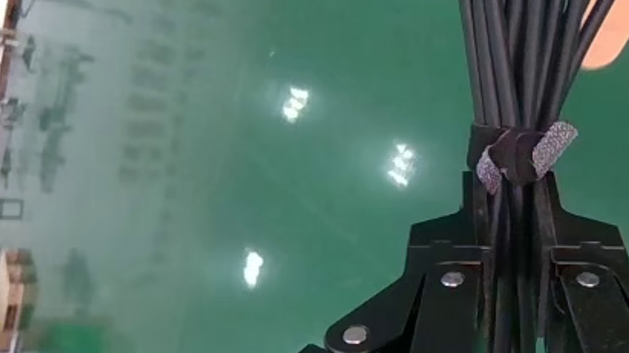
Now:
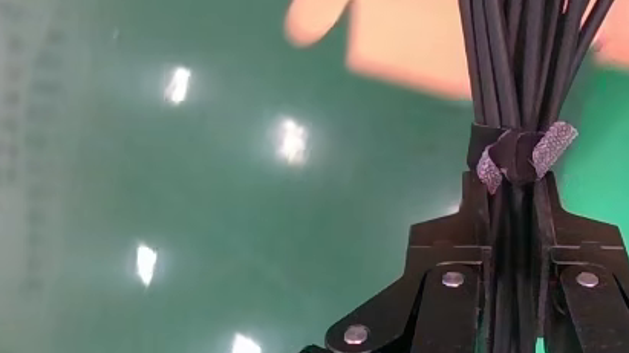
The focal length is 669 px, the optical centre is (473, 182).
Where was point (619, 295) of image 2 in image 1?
on the gripper
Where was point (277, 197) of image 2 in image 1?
hidden
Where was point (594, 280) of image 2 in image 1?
on the gripper
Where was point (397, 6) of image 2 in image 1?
out of view
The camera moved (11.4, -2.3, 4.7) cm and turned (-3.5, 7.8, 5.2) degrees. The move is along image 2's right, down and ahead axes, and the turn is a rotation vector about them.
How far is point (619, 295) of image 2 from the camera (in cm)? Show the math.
Match in image 1: it moves with the camera, so can't triangulate
Depth by eye ~ 11.8 cm
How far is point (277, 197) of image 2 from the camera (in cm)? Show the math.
Match in image 1: hidden, so can't triangulate
Depth by eye ~ 56.5 cm
